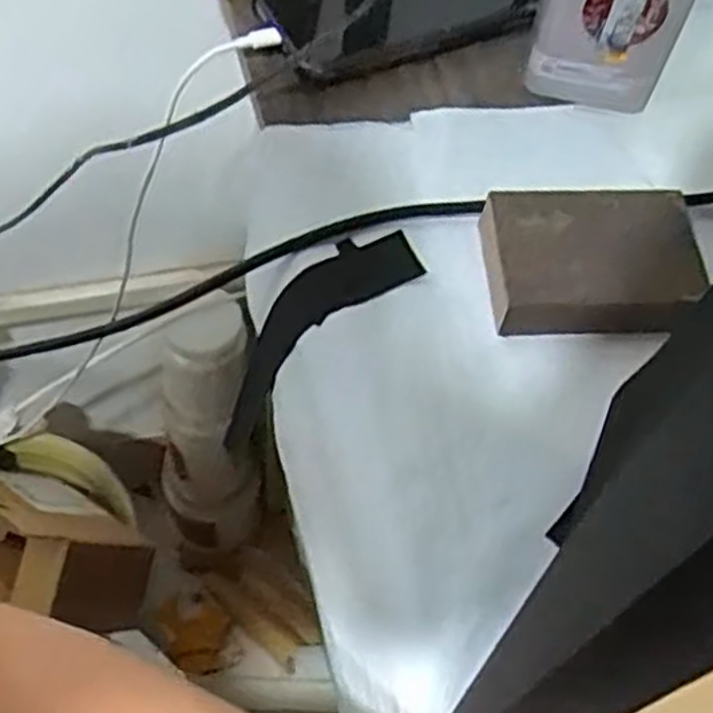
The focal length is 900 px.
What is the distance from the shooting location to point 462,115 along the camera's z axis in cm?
51.1

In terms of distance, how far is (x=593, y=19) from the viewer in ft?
1.560

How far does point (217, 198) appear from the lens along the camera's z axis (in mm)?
673

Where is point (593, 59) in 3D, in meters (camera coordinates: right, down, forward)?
(0.127, -0.159, 0.495)

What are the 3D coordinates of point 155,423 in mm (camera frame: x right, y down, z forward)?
(-229, 77, 1022)

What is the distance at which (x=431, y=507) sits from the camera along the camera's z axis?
0.386 meters

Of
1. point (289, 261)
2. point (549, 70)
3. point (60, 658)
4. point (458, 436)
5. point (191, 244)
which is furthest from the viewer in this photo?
point (191, 244)

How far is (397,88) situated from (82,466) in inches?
20.56

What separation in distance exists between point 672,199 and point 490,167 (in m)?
0.115

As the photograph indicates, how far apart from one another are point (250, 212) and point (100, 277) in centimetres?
17.6

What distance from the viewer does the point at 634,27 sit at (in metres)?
0.476

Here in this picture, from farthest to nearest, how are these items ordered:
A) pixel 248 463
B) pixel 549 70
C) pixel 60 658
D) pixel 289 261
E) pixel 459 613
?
pixel 248 463 > pixel 549 70 > pixel 289 261 > pixel 459 613 > pixel 60 658

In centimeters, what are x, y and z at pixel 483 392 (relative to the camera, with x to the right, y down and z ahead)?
(5.8, 1.7, 41.8)

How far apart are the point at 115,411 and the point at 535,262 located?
674mm

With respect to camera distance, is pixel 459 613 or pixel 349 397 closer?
pixel 459 613

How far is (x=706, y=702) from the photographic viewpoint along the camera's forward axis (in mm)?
332

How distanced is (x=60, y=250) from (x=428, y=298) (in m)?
0.431

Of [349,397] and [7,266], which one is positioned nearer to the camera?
[349,397]

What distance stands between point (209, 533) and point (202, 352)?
0.360 m

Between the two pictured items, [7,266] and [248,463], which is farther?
[248,463]

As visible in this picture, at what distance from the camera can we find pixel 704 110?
50.9cm

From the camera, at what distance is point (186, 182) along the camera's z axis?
2.210 ft

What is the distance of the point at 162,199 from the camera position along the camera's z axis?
696 mm
